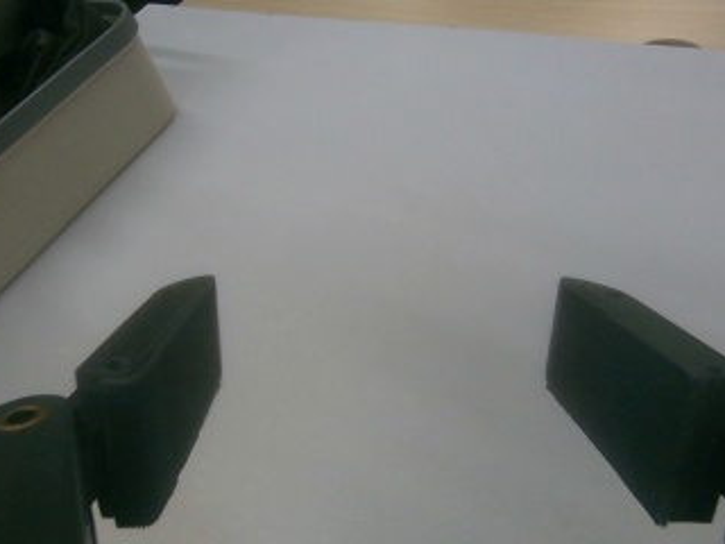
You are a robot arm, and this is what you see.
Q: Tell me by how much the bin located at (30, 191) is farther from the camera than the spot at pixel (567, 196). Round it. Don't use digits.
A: five centimetres
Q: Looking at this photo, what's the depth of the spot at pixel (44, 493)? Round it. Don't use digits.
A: five centimetres
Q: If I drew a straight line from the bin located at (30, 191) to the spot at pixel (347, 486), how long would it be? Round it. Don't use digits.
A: thirty centimetres
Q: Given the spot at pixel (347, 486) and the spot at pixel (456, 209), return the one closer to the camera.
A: the spot at pixel (347, 486)
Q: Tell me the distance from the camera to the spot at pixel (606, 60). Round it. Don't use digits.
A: thirty-four centimetres
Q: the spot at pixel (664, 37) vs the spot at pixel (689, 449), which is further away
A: the spot at pixel (664, 37)
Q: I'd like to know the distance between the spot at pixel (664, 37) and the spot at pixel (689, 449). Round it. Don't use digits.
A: forty centimetres
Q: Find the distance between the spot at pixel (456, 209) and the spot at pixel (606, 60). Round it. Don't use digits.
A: sixteen centimetres
